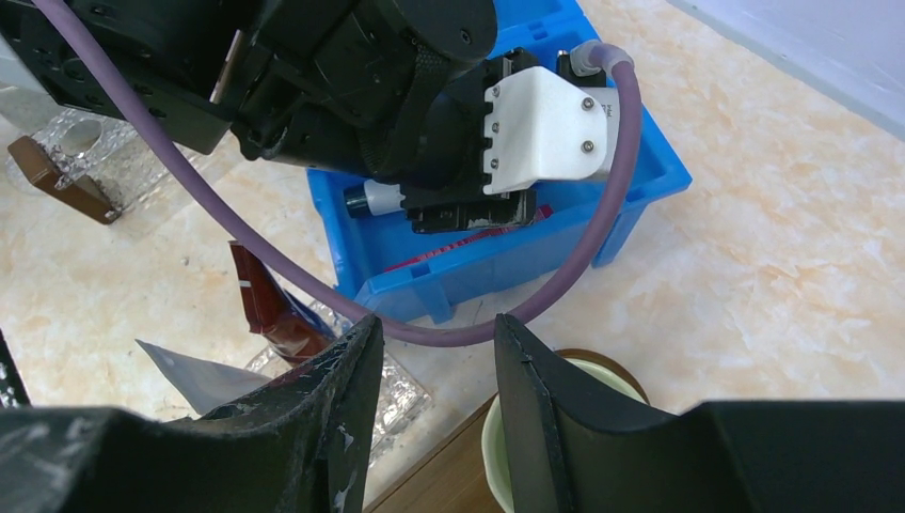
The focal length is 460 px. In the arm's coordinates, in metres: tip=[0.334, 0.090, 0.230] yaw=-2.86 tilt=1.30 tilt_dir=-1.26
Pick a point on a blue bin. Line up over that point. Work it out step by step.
Blue bin: pixel (410, 293)
Spot straight below the gripper: (469, 406)
Offset right in the picture: about -0.032 m
Offset up in the picture: about 0.057 m
Picture right, in the arm's axes = (cos(yaw), sin(yaw)) = (cos(-2.86), sin(-2.86)) = (-0.961, -0.278)
Picture up, in the arm's axes = (-sin(yaw), cos(yaw)) = (0.278, -0.961)
Move = offset right * picture right + offset up * picture up = -0.032 * (-0.961, -0.278) + 0.057 * (0.278, -0.961) = (0.047, -0.046) m
New position = tip + move = (0.334, 0.090) + (0.047, -0.046) = (0.381, 0.044) m
Length of the move = sqrt(0.047^2 + (-0.046)^2) = 0.066 m
Lined up to begin with (within 0.02 m)? 0.066 >= 0.02, so no
